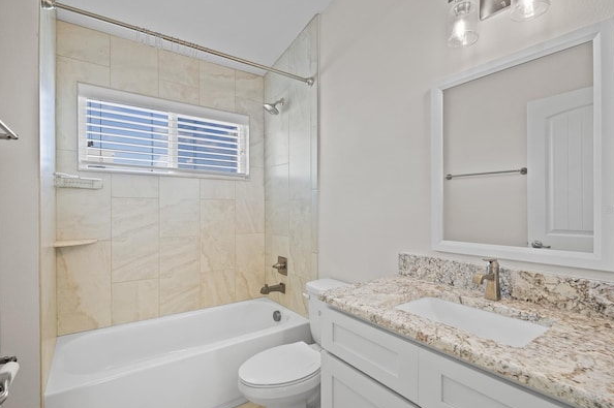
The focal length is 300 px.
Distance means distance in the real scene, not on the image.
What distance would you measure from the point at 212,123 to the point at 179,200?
0.77 metres

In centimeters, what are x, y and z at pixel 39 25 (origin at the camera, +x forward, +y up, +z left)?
(132, 76, 114)

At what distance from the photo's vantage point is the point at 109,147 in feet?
7.51

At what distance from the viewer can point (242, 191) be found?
2.83 m

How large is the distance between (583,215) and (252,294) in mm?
2512

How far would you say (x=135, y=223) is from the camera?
2345 millimetres

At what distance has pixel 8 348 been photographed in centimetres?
122

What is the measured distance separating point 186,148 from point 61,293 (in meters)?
1.38

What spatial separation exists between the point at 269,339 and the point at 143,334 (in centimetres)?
101

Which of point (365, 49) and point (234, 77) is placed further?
point (234, 77)

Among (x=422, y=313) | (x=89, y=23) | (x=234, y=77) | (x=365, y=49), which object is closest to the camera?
(x=422, y=313)

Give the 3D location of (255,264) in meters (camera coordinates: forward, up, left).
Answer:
(2.89, -0.59, 0.49)

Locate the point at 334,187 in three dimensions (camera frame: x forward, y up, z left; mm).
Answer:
(2029, 109, -185)

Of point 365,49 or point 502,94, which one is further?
point 365,49

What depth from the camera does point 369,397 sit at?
964 millimetres

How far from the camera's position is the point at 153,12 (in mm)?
2095

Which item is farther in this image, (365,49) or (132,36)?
(132,36)

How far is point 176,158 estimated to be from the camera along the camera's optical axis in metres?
2.56

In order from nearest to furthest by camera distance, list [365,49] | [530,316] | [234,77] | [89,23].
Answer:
[530,316], [365,49], [89,23], [234,77]

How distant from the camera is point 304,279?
2335mm

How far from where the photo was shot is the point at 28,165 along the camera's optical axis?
128 cm

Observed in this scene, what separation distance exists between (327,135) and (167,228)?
1.48 metres

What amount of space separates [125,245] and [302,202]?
1.37 m
